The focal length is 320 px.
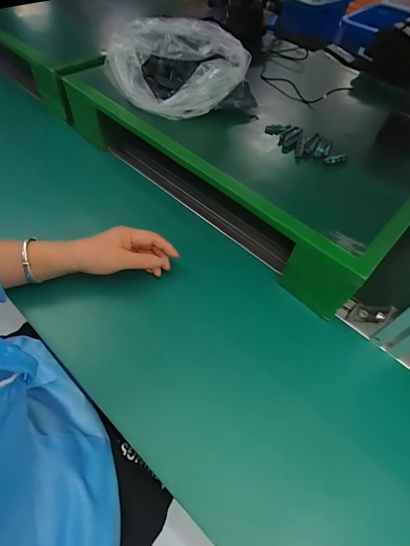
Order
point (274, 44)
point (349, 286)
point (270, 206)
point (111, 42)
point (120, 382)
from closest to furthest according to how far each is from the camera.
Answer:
1. point (349, 286)
2. point (270, 206)
3. point (120, 382)
4. point (111, 42)
5. point (274, 44)

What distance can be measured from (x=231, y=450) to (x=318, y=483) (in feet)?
0.397

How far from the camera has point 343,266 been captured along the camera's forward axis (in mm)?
359

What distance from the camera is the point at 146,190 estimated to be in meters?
0.578

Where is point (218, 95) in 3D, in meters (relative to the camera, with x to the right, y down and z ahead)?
(0.020, -0.270, 0.478)

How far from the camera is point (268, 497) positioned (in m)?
0.432

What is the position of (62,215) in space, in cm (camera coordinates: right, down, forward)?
(-31.3, -12.6, 69.3)

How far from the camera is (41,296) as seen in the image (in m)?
0.434

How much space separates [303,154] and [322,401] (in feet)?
1.178

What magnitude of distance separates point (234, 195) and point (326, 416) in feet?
1.057

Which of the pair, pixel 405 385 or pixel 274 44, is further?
pixel 274 44

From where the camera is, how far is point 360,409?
41.1 centimetres

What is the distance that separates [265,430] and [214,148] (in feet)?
1.401

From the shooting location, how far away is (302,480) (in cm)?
42.5

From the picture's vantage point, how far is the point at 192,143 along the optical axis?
50.1 cm

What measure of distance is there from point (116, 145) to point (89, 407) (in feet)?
1.551

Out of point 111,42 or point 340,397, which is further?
point 111,42

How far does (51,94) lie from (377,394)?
2.599 ft

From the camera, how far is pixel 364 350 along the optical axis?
1.366ft

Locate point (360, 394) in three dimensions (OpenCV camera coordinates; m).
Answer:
(0.204, 0.160, 0.414)

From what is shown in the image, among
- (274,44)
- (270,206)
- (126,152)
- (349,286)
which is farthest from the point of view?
(274,44)

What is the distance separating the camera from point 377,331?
1.331ft
